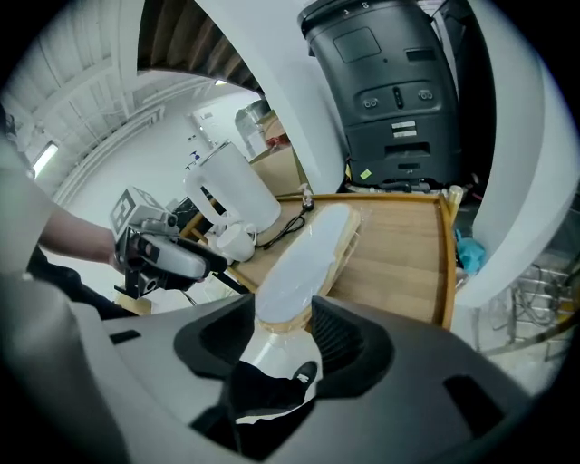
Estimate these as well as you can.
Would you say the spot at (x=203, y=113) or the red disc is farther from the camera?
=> I can't spot any red disc.
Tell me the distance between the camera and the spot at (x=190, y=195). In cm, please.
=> About 27.5 cm.
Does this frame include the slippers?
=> Yes.
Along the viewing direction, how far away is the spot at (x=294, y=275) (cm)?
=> About 20.6 cm.
